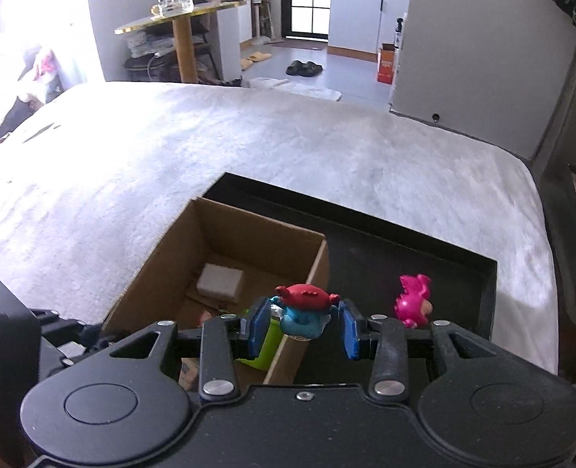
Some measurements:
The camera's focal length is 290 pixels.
Q: how far away is the spot at pixel (193, 26) from the spot at pixel (87, 84)
In millimeters, please. No need to be exact.
A: Just about 705 millimetres.
Q: how far away is the spot at pixel (87, 84) from the camera in this shot
In millimeters, please. No need to be exact.
A: 997 millimetres, roughly.
Q: Camera distance of the spot at pixel (456, 216)? In millimeters, please. No need to be exact.
A: That's 408 millimetres.
Q: What's the as-the-crow-flies distance from the spot at pixel (457, 226) to the spot at pixel (321, 184)? In millimeters, please. No need to be exact.
A: Straight line: 229 millimetres.
Q: I want to know how far the spot at pixel (295, 35) is from the spot at pixel (456, 216). In millimeters, please. No need to be exact.
A: 3284 millimetres
Q: Which object lies further away from the lens, the spot at pixel (295, 35) or the spot at pixel (457, 226)?
A: The spot at pixel (295, 35) is more distant.
Q: Which is nearest the camera out of the spot at pixel (401, 12) and the spot at pixel (321, 184)?
A: Should be the spot at pixel (321, 184).
Q: Quick one: depth of the spot at pixel (193, 26)? In millimeters, please. No need to be exact.
A: Roughly 1306 millimetres.
